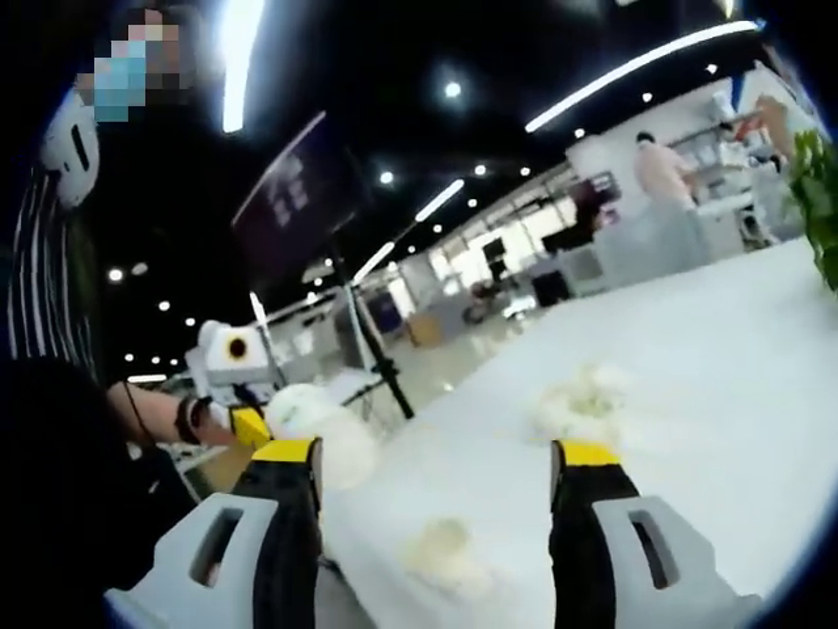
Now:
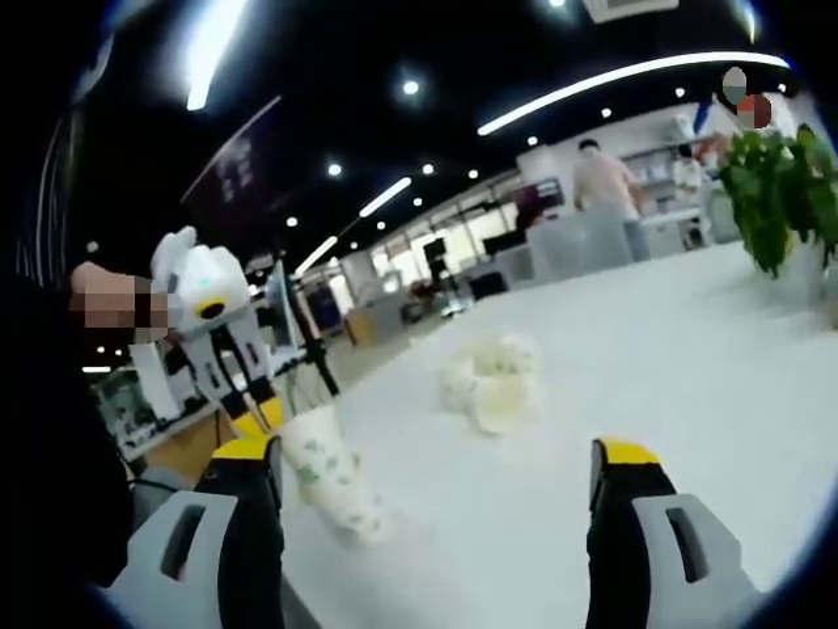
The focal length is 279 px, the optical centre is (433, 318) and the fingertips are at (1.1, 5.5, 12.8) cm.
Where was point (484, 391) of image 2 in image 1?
[581, 433]
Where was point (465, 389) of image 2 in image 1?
[559, 430]
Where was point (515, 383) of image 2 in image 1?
[611, 421]
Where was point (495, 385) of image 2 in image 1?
[591, 426]
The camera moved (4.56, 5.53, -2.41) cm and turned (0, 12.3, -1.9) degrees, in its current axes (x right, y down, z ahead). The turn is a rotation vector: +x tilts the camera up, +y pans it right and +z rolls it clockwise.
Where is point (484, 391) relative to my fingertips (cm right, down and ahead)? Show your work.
In image 1: (581, 433)
Lens distortion: too large to triangulate
Estimated depth ≈ 34.3 cm
Right of the camera ≈ 6.6 cm
Down from the camera ≈ 9.3 cm
Offset = (right, down, depth) - fingertips = (6.6, 9.3, 34.3) - (1.1, 5.5, 12.8) = (5.5, 3.8, 21.5) cm
Is that point where the fingertips would close? no
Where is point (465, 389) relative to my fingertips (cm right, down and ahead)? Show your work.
In image 1: (559, 430)
Lens distortion: too large to triangulate
Estimated depth ≈ 38.9 cm
Right of the camera ≈ 4.7 cm
Down from the camera ≈ 10.2 cm
Offset = (right, down, depth) - fingertips = (4.7, 10.2, 38.9) - (1.1, 5.5, 12.8) = (3.6, 4.7, 26.1) cm
Is that point where the fingertips would close? no
